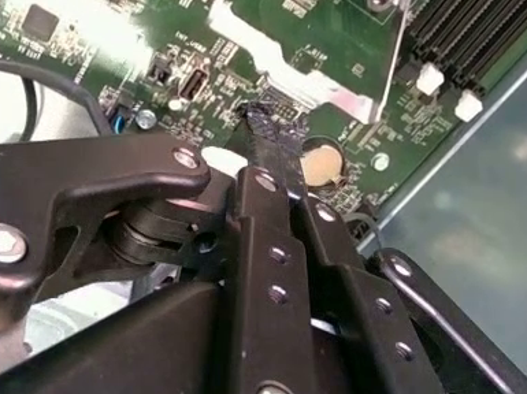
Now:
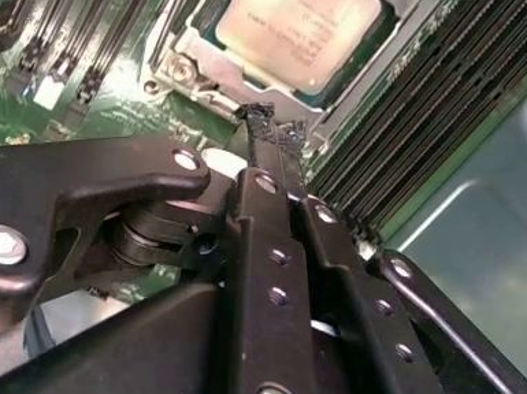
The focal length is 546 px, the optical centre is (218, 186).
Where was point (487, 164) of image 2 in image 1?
out of view
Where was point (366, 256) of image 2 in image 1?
[467, 103]
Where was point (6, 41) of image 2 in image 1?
out of view
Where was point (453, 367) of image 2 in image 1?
on the gripper
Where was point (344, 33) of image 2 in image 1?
out of view
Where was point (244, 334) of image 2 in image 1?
on the gripper
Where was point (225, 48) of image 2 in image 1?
out of view
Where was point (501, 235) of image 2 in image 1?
out of view
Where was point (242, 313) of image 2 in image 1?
on the gripper
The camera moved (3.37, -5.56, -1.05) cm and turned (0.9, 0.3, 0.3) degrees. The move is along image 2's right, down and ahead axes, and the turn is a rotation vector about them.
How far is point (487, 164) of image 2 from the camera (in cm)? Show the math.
Same point in image 1: out of view, so can't triangulate
Estimated depth ≈ 20.3 cm
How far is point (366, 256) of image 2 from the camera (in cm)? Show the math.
Same point in image 1: (467, 103)
Lens distortion: small
With the camera's turn undone = (467, 103) rotated by (-0.9, -0.3, -0.3) degrees = (463, 111)
Parallax in y = 111 - 256 = -145 px
Pixels from centre = 111 - 186 = -75 px
Depth = (focal length · move down - pixels from centre · move ahead) / parallax = (546 · (-5.56) - (-75) · (-1.05)) / (-145) = (-3035.76 - 78.75) / (-145) = -3114.51 / (-145) = 21.5 cm
